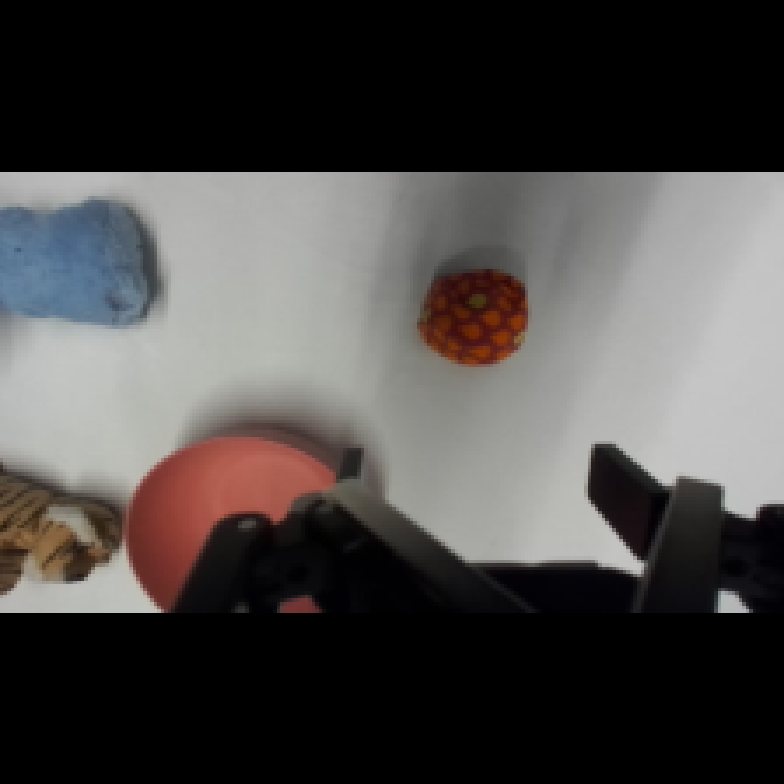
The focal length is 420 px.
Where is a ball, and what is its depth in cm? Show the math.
Location: (474, 316)
Edge pixels: (421, 318), (526, 318)
Apparent size = 526 - 421 = 105 px
True size ≈ 6.4 cm
Depth = focal length · true size / apparent size = 420 · 6.4 / 105 = 25.6 cm
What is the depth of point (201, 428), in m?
0.331
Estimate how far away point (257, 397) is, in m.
0.324
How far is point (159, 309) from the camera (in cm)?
30.7
